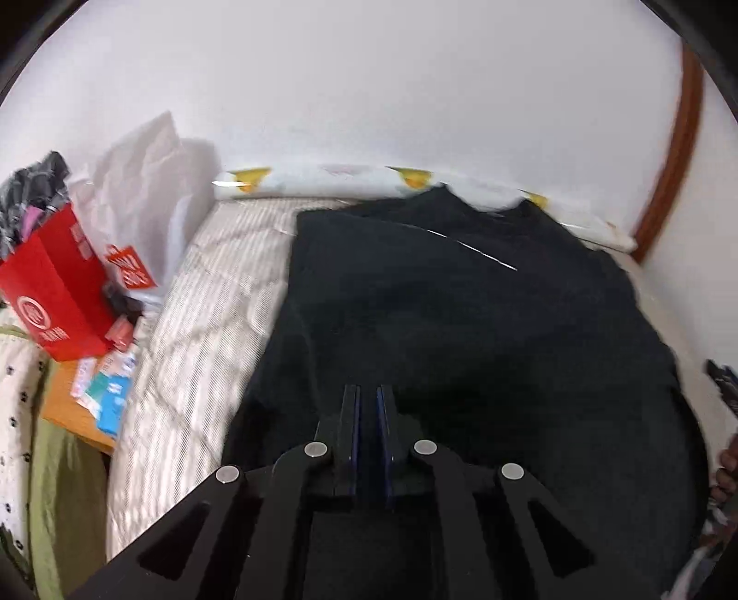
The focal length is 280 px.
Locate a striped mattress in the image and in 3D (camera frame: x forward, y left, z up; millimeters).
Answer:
[208,296], at (249, 152, 25)

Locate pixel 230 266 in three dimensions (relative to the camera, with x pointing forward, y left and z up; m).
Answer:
(0.278, 0.142, 0.059)

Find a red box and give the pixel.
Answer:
(56,286)

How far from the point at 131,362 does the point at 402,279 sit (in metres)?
0.441

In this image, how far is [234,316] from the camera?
23.6 cm

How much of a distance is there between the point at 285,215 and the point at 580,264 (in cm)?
43.8

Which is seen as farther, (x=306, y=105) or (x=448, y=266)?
(x=306, y=105)

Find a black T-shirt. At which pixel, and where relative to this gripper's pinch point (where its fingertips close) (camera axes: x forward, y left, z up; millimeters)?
(461, 323), offset (98, -83, 32)

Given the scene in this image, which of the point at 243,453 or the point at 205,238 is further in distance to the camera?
the point at 205,238

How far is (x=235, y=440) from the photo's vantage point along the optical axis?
0.497 ft

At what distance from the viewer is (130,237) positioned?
29.0 centimetres

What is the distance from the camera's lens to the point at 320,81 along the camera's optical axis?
29.2cm

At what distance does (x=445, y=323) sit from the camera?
225 millimetres

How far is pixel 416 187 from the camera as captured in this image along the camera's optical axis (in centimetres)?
37.3

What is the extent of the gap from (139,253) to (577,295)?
0.603 meters

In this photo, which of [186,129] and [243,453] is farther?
[186,129]

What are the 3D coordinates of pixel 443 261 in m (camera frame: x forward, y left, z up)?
(0.271, -0.080, 0.060)

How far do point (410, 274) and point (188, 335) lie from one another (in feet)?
0.681

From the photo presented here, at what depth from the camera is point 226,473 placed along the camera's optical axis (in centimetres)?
6.0

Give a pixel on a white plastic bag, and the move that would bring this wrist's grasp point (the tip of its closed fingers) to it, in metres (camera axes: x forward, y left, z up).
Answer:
(148, 185), offset (0.143, 0.296, 0.222)

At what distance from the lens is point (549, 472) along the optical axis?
0.152 m
